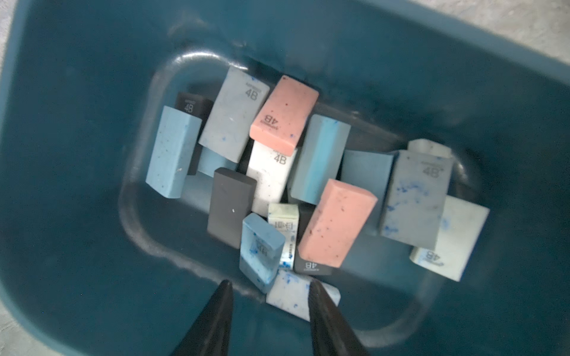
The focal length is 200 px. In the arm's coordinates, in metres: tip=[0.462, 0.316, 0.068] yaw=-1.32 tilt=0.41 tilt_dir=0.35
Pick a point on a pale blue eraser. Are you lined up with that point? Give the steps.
Pale blue eraser: pixel (261, 249)
Spot straight below the gripper: (275, 272)
Error right in the image ~ -0.008 m
Error up in the image ~ 0.013 m
Image right, in the arm's axes = (cos(yaw), sin(yaw)) = (cos(-1.32), sin(-1.32)) = (0.248, -0.969)
Image up, in the arm's axes = (-sin(yaw), cos(yaw)) = (0.969, 0.248)
Move = error right * image right + error up * image up = -0.008 * (0.248, -0.969) + 0.013 * (0.969, 0.248) = (0.011, 0.011) m
Goal = tip + move = (0.462, 0.316) + (0.011, 0.011) = (0.473, 0.327) m
Distance to move = sqrt(0.011**2 + 0.011**2) = 0.016 m
Lined up (within 0.02 m)? 0.016 < 0.02, so yes
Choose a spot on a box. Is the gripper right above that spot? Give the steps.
Box: pixel (76, 154)
Spot straight below the gripper: (275, 272)
Error right in the image ~ -0.104 m
Error up in the image ~ 0.062 m
Image right, in the arm's axes = (cos(yaw), sin(yaw)) = (cos(-1.32), sin(-1.32)) = (0.248, -0.969)
Image up, in the arm's axes = (-sin(yaw), cos(yaw)) = (0.969, 0.248)
Move = error right * image right + error up * image up = -0.104 * (0.248, -0.969) + 0.062 * (0.969, 0.248) = (0.034, 0.116) m
Goal = tip + move = (0.462, 0.316) + (0.034, 0.116) = (0.496, 0.432) m
Distance to move = sqrt(0.034**2 + 0.116**2) = 0.121 m
Lined up (within 0.02 m)? 0.121 >= 0.02, so no
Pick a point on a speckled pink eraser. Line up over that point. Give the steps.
Speckled pink eraser: pixel (338, 221)
Spot straight below the gripper: (275, 272)
Error right in the image ~ 0.032 m
Error up in the image ~ 0.030 m
Image right, in the arm's axes = (cos(yaw), sin(yaw)) = (cos(-1.32), sin(-1.32)) = (0.248, -0.969)
Image up, in the arm's axes = (-sin(yaw), cos(yaw)) = (0.969, 0.248)
Move = error right * image right + error up * image up = 0.032 * (0.248, -0.969) + 0.030 * (0.969, 0.248) = (0.037, -0.024) m
Goal = tip + move = (0.462, 0.316) + (0.037, -0.024) = (0.499, 0.292) m
Distance to move = sqrt(0.037**2 + (-0.024)**2) = 0.044 m
Lined up to begin with (within 0.02 m)? 0.044 >= 0.02, so no
